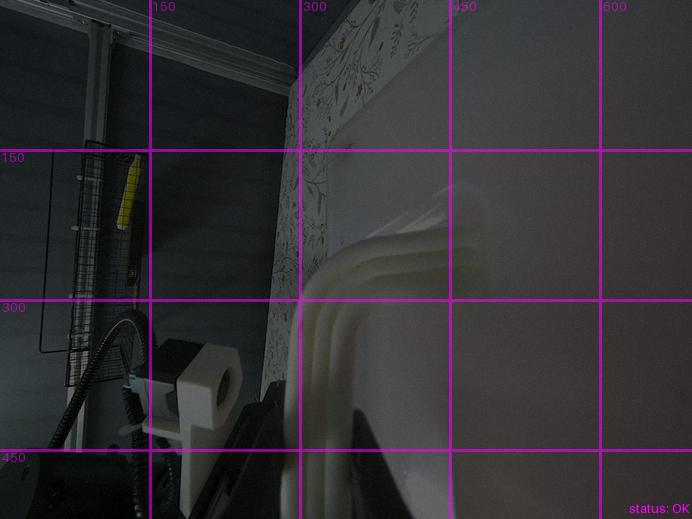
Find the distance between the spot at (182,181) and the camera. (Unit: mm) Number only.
629

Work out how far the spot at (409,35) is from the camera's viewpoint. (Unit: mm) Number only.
311

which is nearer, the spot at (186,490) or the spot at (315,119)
spot at (186,490)

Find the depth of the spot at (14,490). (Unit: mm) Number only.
154

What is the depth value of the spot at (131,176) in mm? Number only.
461

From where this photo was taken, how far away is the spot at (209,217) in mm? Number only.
665

